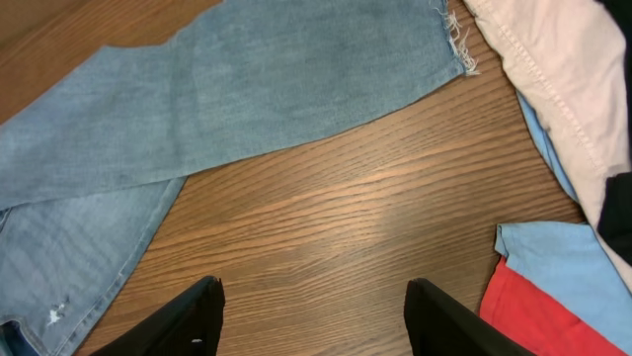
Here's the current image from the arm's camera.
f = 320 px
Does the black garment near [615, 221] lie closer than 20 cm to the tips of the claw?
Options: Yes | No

No

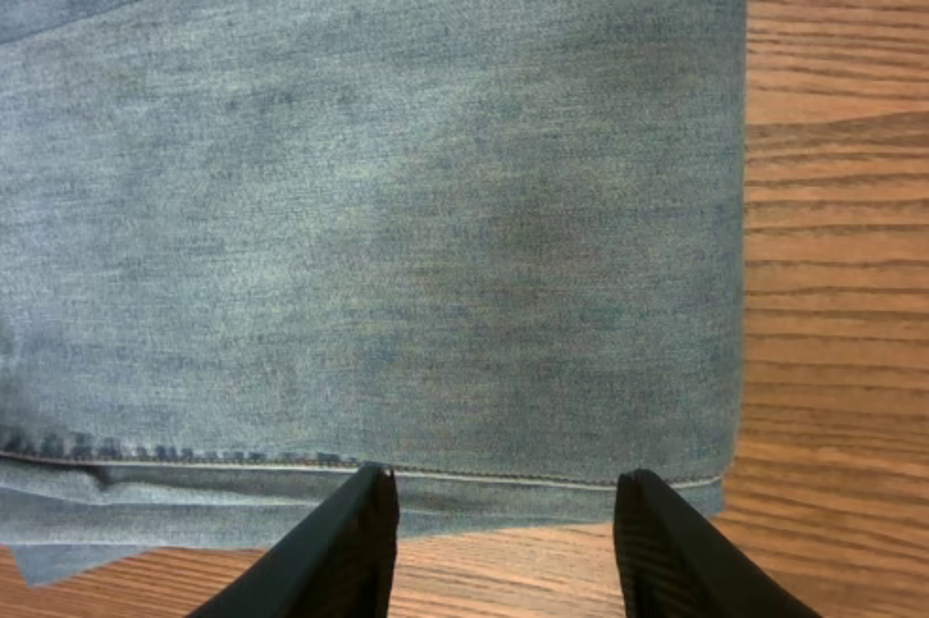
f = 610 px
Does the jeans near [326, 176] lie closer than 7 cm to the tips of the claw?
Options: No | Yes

No

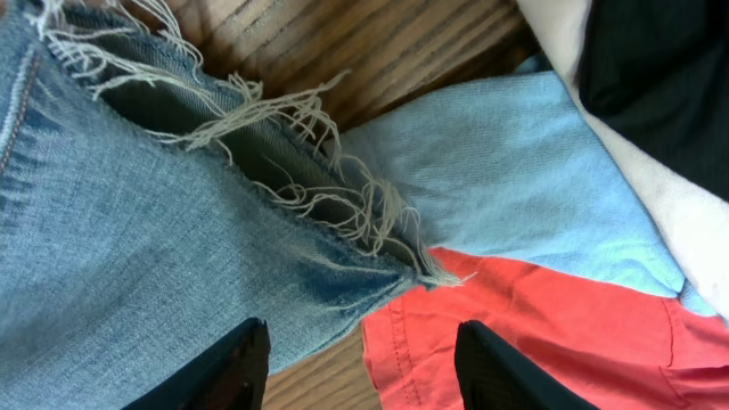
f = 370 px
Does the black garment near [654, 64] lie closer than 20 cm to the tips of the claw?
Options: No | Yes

Yes

